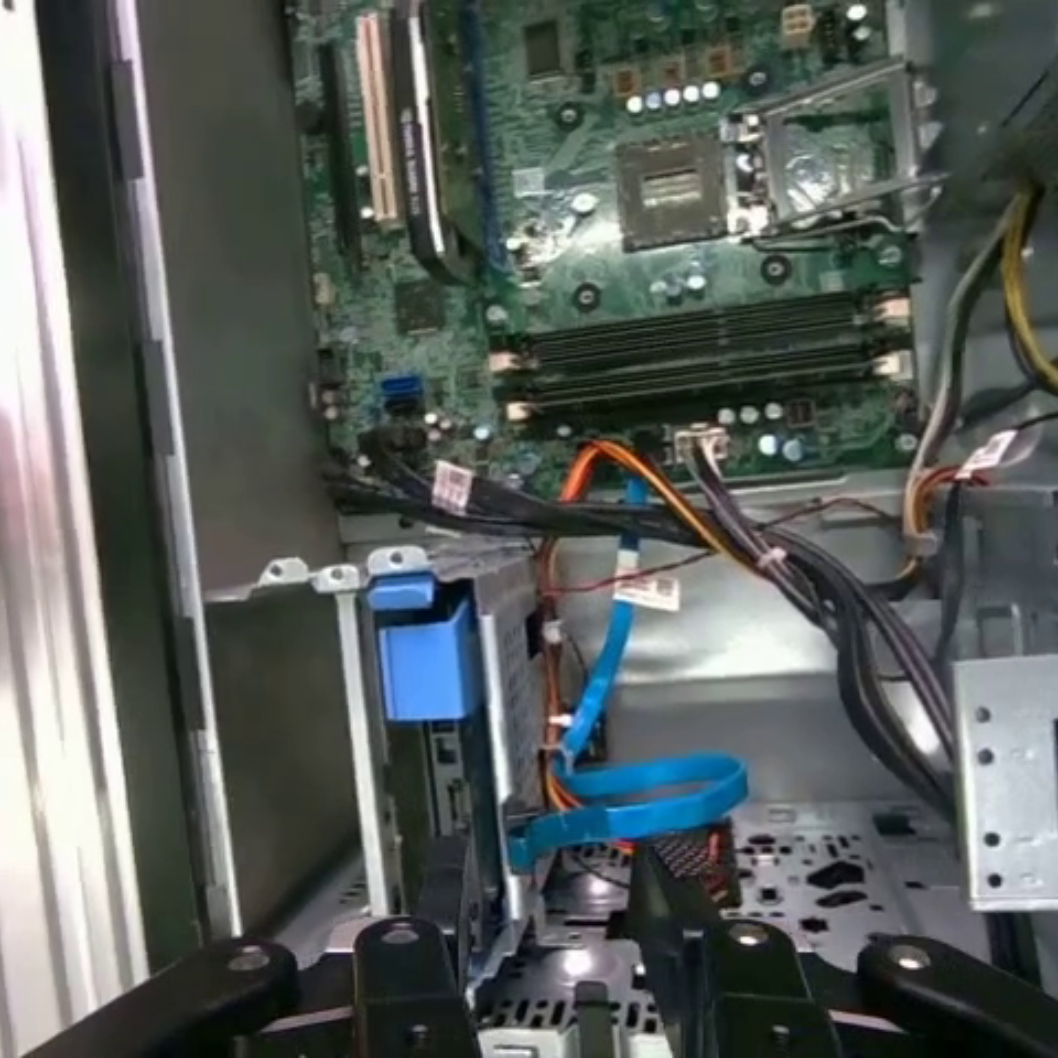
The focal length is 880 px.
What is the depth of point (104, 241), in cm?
23.5
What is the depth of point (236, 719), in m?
0.29
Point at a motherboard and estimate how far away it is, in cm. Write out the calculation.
Location: (602, 219)
Edges: (312, 250), (903, 233)
Size in the image = √((903 − 312)² + (250 − 233)²) = 591 px
Actual size ≈ 24.4 cm
Distance from the camera = focal length × actual size / size in the image = 880 × 24.4 / 591 = 36.3 cm
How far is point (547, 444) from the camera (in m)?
0.37
